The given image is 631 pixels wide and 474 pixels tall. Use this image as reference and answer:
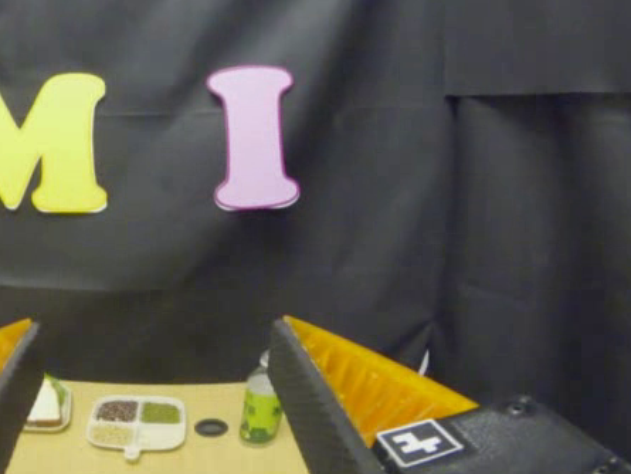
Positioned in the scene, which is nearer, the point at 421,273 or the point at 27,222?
the point at 27,222

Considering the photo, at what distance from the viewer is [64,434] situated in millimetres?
606

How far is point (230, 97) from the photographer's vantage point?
81.8 cm

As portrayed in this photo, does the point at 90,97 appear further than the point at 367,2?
No

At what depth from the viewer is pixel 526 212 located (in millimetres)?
834

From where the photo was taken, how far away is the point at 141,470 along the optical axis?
22.61 inches

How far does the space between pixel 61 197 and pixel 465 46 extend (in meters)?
0.923

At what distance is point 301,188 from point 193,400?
0.505 meters

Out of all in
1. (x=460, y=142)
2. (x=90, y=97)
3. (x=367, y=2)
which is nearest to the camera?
(x=90, y=97)

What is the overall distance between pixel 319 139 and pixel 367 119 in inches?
4.61

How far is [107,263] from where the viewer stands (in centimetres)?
81.9

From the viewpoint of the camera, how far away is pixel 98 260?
0.813m

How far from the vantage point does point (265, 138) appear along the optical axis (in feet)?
2.804

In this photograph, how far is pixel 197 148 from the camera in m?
0.830

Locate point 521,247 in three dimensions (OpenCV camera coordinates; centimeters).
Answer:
(41.8, 4.3, 85.2)

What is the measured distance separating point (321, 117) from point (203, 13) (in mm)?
331

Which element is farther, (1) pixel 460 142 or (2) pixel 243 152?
(1) pixel 460 142

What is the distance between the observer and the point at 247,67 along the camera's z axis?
0.819m

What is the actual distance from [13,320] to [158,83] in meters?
0.636

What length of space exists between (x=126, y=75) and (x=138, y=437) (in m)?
0.748

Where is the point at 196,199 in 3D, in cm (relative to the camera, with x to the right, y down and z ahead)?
(-22.7, -8.1, 84.7)

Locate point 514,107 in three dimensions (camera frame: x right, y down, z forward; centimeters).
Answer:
(41.5, -25.6, 82.2)

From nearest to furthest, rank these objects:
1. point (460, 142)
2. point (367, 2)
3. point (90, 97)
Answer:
point (90, 97)
point (367, 2)
point (460, 142)
